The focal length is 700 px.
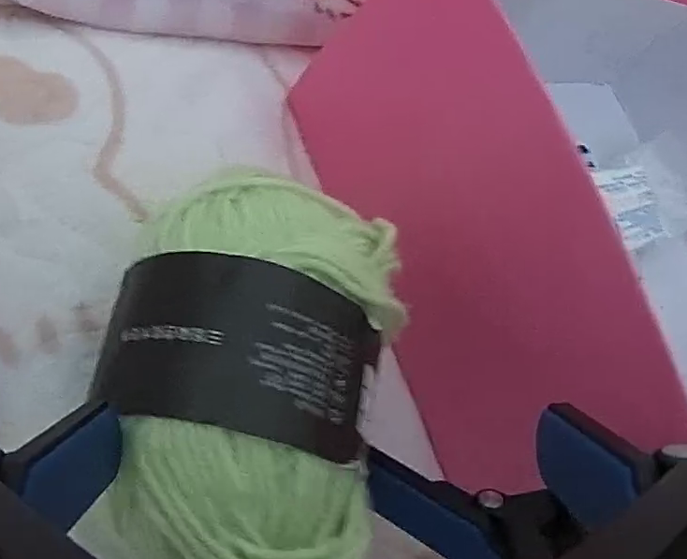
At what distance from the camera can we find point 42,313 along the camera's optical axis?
19.2 centimetres

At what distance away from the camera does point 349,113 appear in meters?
0.249

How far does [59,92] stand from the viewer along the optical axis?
21.9 cm

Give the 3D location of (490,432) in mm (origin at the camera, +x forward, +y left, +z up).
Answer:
(229, -50, -51)

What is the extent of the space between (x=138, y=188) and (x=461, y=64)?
0.368ft

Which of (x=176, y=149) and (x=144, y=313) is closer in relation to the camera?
(x=144, y=313)

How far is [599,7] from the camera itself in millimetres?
309

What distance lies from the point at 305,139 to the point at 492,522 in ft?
0.540

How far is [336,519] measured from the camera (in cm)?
15.4

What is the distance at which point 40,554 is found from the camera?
6.9 centimetres

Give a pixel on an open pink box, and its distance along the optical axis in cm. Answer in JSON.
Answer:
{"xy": [465, 250], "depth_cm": 22.1}

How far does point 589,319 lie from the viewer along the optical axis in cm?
18.9

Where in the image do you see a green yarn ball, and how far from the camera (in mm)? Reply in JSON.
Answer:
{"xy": [250, 381], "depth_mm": 149}

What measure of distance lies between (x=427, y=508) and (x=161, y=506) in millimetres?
74

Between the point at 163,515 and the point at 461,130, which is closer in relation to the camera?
the point at 163,515

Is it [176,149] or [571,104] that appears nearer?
[176,149]

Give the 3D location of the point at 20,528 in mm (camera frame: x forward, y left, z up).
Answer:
(73, 38, -30)

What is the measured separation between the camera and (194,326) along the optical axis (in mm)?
156

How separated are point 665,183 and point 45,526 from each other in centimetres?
40.1
